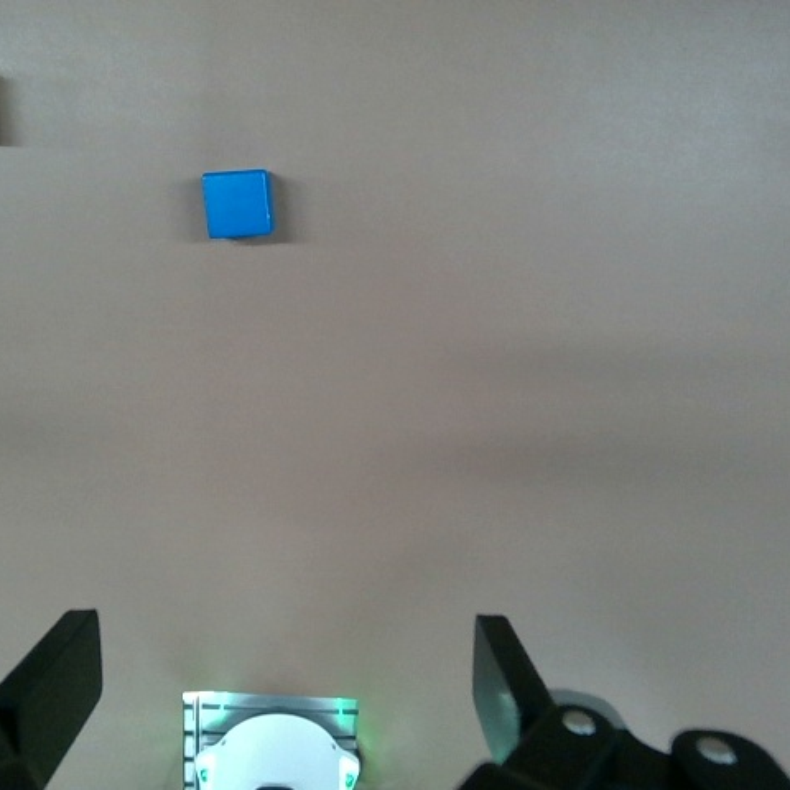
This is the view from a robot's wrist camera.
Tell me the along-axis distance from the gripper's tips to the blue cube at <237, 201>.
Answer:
36 centimetres forward.
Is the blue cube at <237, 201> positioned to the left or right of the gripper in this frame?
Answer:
Looks like left.
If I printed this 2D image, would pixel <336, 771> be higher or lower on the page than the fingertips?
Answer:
In the 2D image, pixel <336, 771> appears lower than the fingertips.
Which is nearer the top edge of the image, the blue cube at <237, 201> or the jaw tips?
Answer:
The blue cube at <237, 201> is closer to the top edge than the jaw tips.
